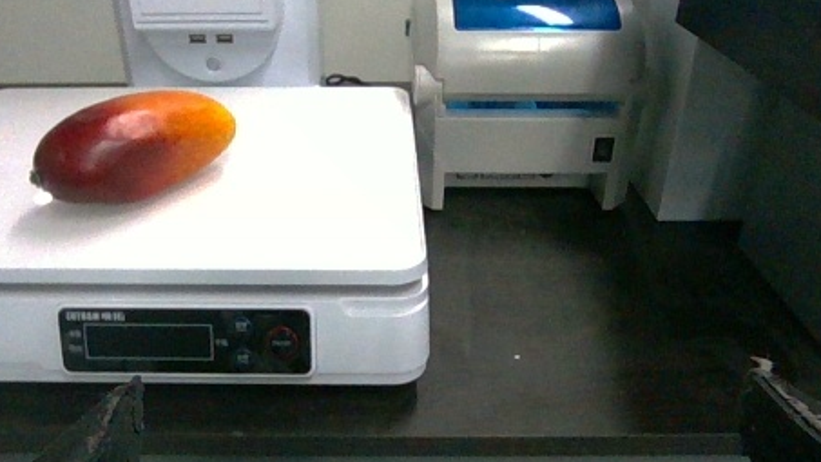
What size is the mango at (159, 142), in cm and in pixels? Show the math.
True span ≈ 12.2 cm
Opposite edges: (33, 168), (237, 127)
Span in pixels = √((237 - 33)² + (168 - 127)²) = 208 px
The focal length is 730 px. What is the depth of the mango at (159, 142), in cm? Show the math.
Distance from the camera = focal length × true span / span in pixels = 730 × 12.2 / 208 = 42.8 cm
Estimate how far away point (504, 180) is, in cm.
62.4
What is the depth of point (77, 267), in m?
0.372
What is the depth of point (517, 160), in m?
0.589
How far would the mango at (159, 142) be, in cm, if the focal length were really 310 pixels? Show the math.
Distance from the camera = focal length × true span / span in pixels = 310 × 12.2 / 208 = 18.2 cm
